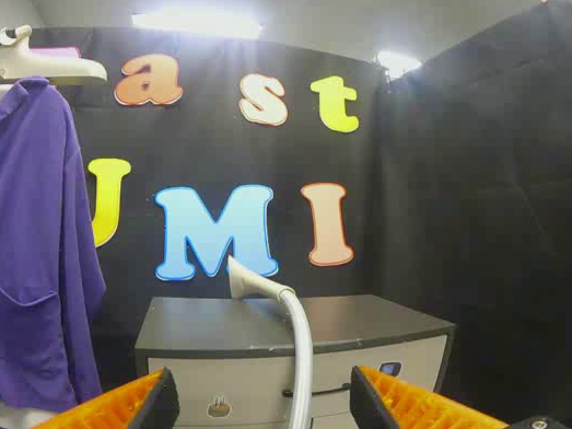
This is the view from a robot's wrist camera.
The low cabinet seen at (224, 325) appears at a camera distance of 0.541m.
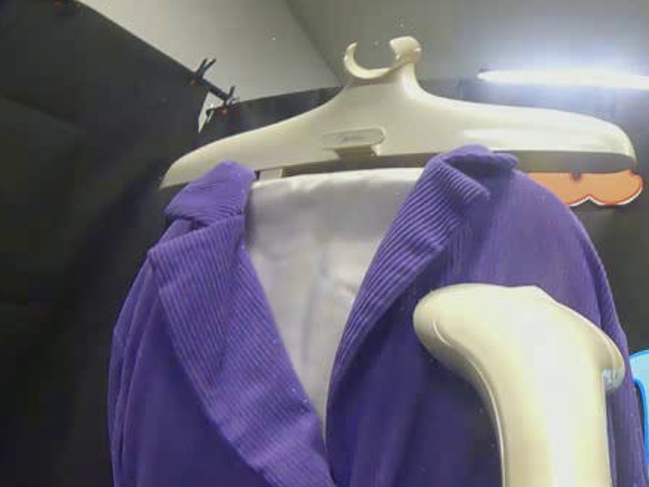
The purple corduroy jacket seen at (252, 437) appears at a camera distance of 0.237m.
